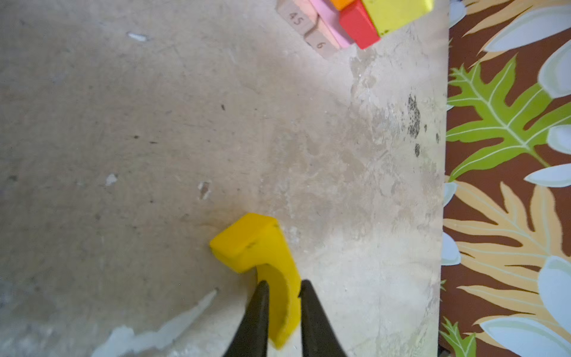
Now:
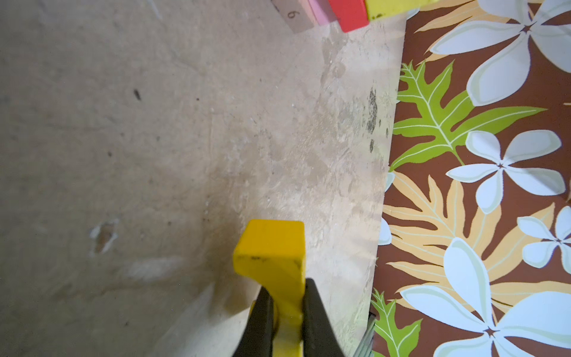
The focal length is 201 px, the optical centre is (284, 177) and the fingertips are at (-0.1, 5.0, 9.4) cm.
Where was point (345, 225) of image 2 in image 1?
[391, 227]
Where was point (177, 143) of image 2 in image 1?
[244, 136]
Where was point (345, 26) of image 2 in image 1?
[361, 45]
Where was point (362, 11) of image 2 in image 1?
[372, 30]
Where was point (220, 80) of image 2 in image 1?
[270, 96]
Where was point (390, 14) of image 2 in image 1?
[395, 28]
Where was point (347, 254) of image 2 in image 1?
[397, 259]
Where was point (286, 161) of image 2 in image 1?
[322, 156]
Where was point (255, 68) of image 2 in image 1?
[294, 87]
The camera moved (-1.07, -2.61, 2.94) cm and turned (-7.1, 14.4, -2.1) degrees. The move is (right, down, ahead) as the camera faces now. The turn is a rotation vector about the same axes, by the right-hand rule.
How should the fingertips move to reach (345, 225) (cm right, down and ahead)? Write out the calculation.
Match in image 1: (391, 227)
Lens distortion: small
Corrected for the turn = (391, 227) rotated by (7.1, -14.4, 2.1) degrees = (330, 200)
Parallax in y = 200 − 225 = -25 px
Pixels from centre = 200 − 177 = 23 px
Depth = (focal length × move down − pixels from centre × move ahead) / parallax = (201 × (-2.61) − 23 × 2.94) / (-25) = (-524.61 − 67.62) / (-25) = -592.23 / (-25) = 23.7 cm
Right of the camera ≈ 7.1 cm
Down from the camera ≈ 5.3 cm
Offset = (right, down, depth) − fingertips = (7.1, 5.3, 23.7) − (-0.1, 5.0, 9.4) = (7.2, 0.3, 14.3) cm
If I closed now, would that point be between the fingertips? no
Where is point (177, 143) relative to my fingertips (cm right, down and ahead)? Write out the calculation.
Match in image 1: (244, 136)
Lens distortion: small, but non-square pixels can throw off triangulation
Depth by eye ≈ 7.8 cm
Right of the camera = (x − centre x) × depth / focal length = (177 − 284) × 7.8 / 201 = -4.2 cm
Down from the camera = (y − centre y) × depth / focal length = (143 − 177) × 7.8 / 201 = -1.3 cm
Offset = (right, down, depth) − fingertips = (-4.2, -1.3, 7.8) − (-0.1, 5.0, 9.4) = (-4.1, -6.3, -1.6) cm
If I closed now, would that point be between the fingertips? no
